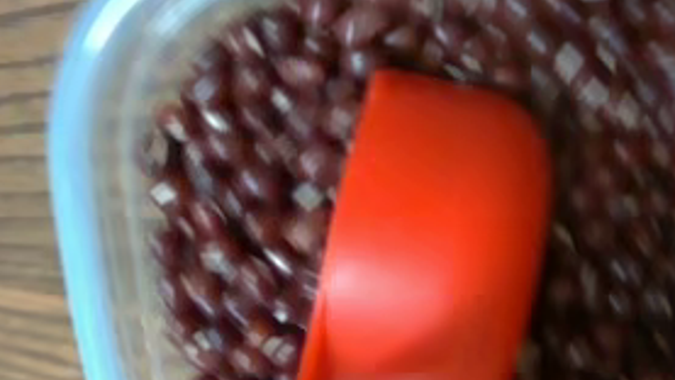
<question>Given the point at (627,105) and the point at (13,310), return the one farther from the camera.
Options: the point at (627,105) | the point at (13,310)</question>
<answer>the point at (13,310)</answer>
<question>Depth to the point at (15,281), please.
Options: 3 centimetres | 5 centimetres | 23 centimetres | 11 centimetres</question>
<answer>23 centimetres</answer>
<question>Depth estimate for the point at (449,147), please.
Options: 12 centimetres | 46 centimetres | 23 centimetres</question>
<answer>12 centimetres</answer>
